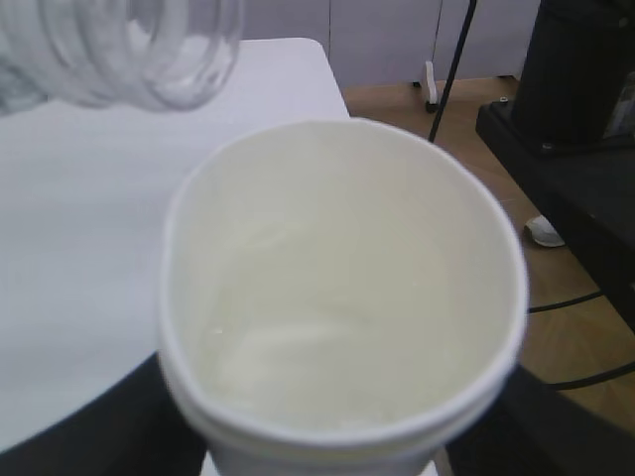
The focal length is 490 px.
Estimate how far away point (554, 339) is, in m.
1.229
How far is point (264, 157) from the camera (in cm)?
11.1
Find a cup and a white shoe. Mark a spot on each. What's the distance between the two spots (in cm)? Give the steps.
Cup: pixel (292, 176), depth ~ 11.7 cm
White shoe: pixel (546, 235), depth ~ 145.6 cm
Offset across the image ~ 68.5 cm
Depth offset = 145.6 - 11.7 = 133.9 cm
Total distance = sqrt(offset across the image**2 + depth offset**2) = sqrt(68.5**2 + 133.9**2) = 150.4 cm
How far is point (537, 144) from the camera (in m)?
0.356
